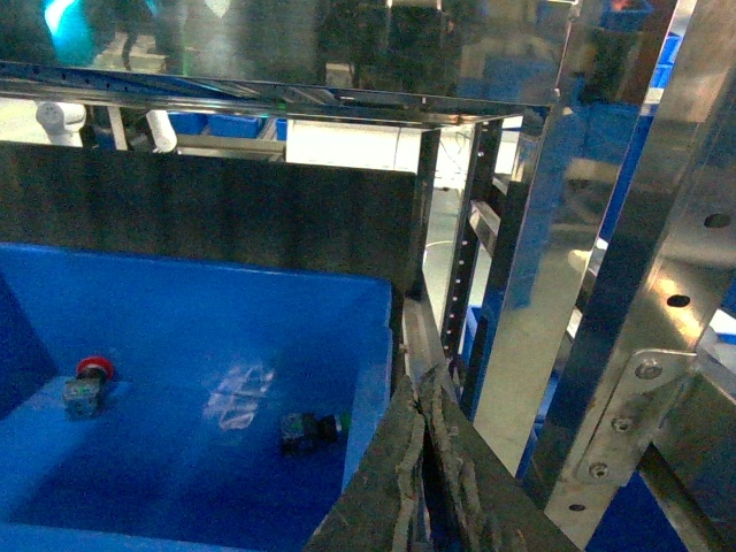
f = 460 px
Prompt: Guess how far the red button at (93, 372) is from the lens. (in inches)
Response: about 21.3 inches

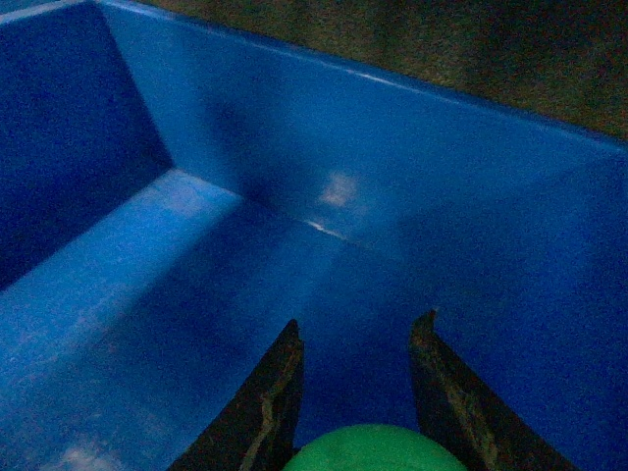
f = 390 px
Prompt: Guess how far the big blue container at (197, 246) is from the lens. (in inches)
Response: about 14.9 inches

